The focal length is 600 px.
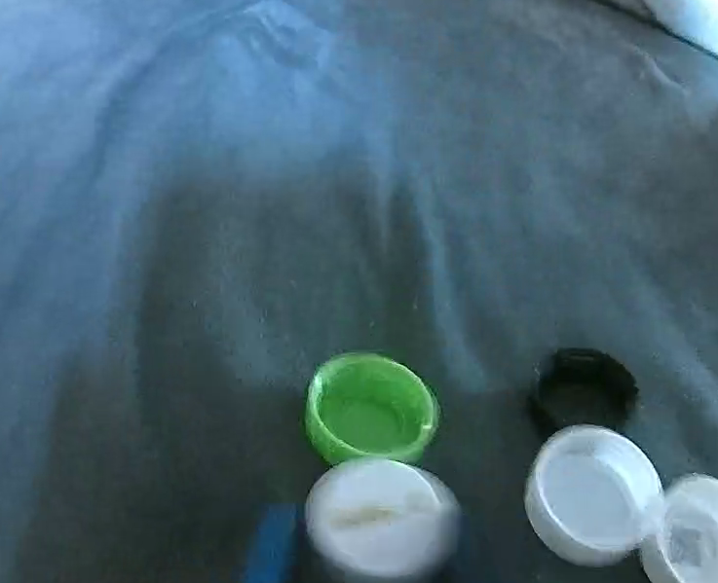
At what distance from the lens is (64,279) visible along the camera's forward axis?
169mm

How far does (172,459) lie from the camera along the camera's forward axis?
0.13 m

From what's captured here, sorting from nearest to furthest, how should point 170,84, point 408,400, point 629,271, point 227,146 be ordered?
point 408,400, point 629,271, point 227,146, point 170,84

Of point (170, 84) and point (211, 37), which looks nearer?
point (170, 84)

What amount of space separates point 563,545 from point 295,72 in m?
0.24

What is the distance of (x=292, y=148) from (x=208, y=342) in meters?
0.10

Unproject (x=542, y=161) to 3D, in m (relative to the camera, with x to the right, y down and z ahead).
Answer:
(0.076, -0.056, 0.241)

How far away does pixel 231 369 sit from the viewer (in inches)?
5.94

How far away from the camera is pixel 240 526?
121mm

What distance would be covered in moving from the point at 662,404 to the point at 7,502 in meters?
0.18

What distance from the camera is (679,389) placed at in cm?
15.9

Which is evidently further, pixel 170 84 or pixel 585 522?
pixel 170 84

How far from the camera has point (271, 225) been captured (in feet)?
0.63

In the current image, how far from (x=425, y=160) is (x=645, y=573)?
0.548 feet

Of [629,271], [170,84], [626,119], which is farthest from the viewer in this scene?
[626,119]

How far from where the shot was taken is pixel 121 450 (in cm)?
13.1

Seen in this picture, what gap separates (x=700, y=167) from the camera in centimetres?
26.0

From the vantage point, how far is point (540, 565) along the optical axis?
118 millimetres

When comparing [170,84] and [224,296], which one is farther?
[170,84]

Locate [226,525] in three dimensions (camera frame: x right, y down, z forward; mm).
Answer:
(-29, 50, 121)

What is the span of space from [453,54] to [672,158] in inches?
5.12

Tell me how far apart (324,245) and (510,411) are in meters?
0.08

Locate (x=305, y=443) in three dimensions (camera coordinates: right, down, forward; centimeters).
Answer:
(-1.3, 3.5, 13.7)
